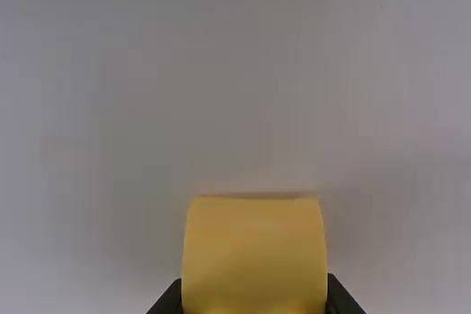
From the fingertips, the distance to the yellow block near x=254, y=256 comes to 0.026 m.
